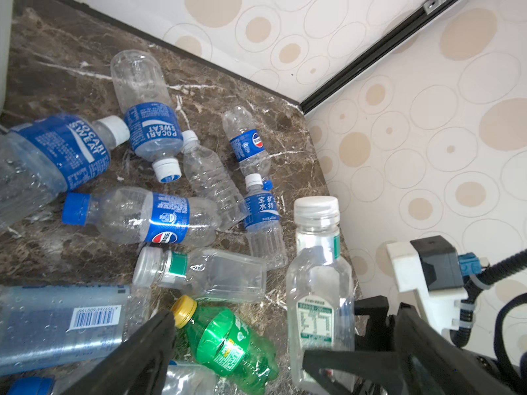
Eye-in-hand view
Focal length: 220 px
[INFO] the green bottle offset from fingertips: Left by 6 cm / down by 17 cm / forward by 10 cm.
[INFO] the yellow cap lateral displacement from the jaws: Left by 11 cm.
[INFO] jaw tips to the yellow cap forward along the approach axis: 11 cm.
